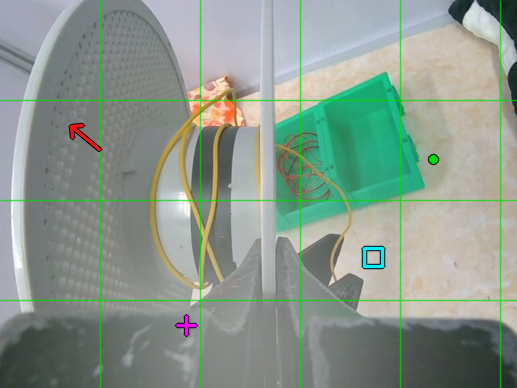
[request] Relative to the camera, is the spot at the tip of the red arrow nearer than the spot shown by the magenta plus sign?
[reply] No
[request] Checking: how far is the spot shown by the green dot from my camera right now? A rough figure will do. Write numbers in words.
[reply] Fifty-two centimetres
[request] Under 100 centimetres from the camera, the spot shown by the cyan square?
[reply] Yes
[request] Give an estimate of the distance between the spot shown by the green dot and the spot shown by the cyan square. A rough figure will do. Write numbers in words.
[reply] Eighteen centimetres
